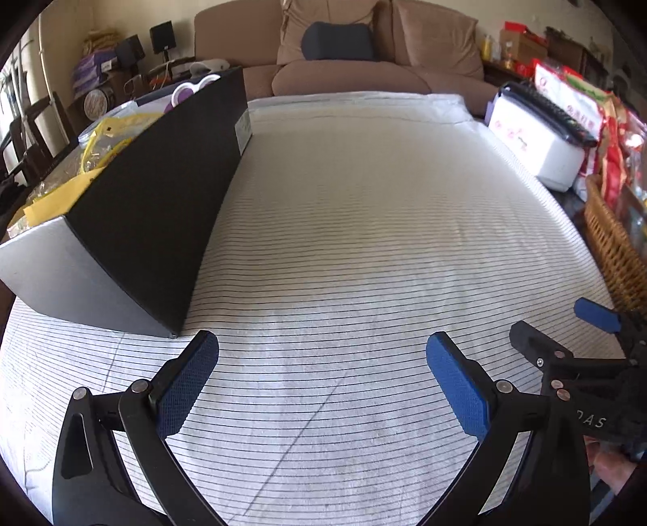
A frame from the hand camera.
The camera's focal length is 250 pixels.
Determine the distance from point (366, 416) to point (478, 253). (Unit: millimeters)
It's about 165 millimeters.

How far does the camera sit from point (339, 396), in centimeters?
The camera is 12.9 centimeters from point (339, 396).

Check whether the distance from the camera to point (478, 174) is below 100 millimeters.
no

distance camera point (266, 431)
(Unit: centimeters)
11.6 centimeters, roughly.

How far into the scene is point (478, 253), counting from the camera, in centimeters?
Point (478, 253) sits about 19.0 centimeters away.

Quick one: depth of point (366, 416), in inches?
4.7 inches.

